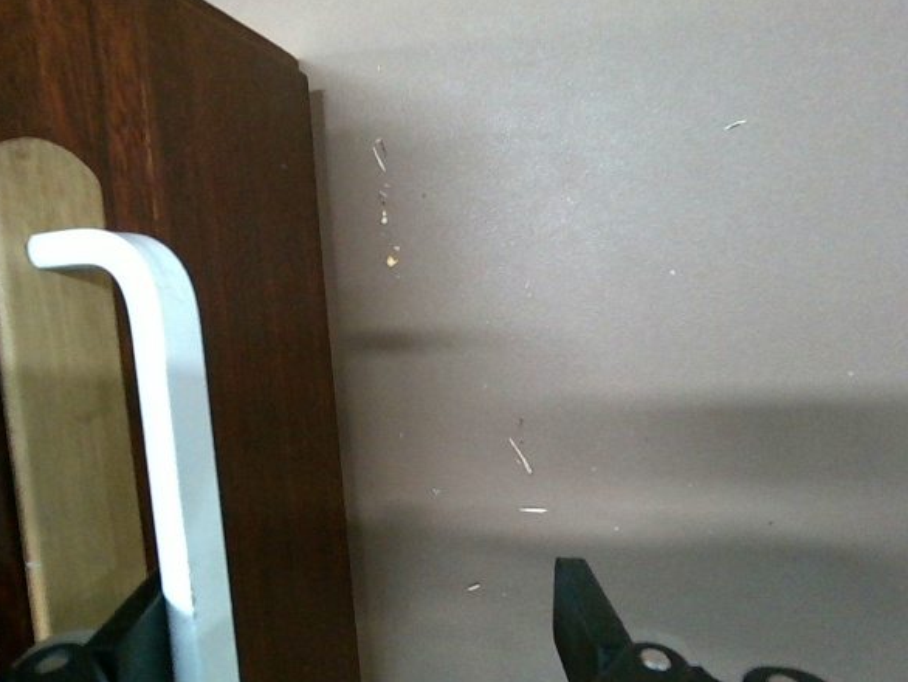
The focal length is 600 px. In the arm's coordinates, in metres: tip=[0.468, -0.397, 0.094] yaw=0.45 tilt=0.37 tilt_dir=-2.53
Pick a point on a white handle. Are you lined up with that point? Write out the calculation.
White handle: pixel (171, 431)
Where the gripper would land: (478, 456)
Error right in the picture ≈ -0.023 m
Error up in the picture ≈ 0.050 m
Picture right, in the arm's axes = (cos(yaw), sin(yaw)) = (cos(0.45), sin(0.45)) = (0.900, 0.435)
Picture up, in the arm's axes = (-sin(yaw), cos(yaw)) = (-0.435, 0.900)
Move = error right × picture right + error up × picture up = -0.023 × (0.900, 0.435) + 0.050 × (-0.435, 0.900) = (-0.042, 0.035) m
New position = tip + move = (0.468, -0.397) + (-0.042, 0.035) = (0.426, -0.362) m
Distance to move = √((-0.042)² + 0.035²) = 0.055 m
Lined up (within 0.02 m)? 0.055 ≥ 0.02, so no
